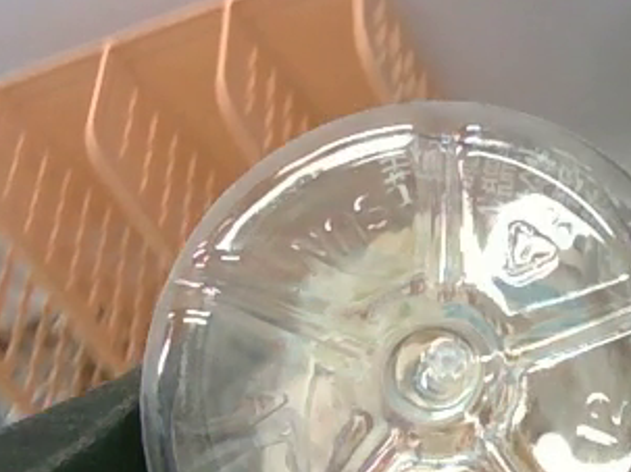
From this vantage point, how far off is point (475, 219)?
9.8 centimeters
distance from camera to point (600, 460)?
9.2 centimeters
From where this photo was taken, how far away is point (377, 217)?
10.1 centimeters
Camera-to-point (55, 391) range?
67.6 centimeters
how far is point (600, 460) from point (55, 391) in real life
62.4 centimeters
Depth reading at point (69, 427)?
9.9 centimeters
Would you say point (13, 329) is behind point (619, 211), depth-wise, from the camera's view?
yes
Not the pixel distance, the real one: how far is point (69, 427) from point (475, 219)?
4.7 centimeters
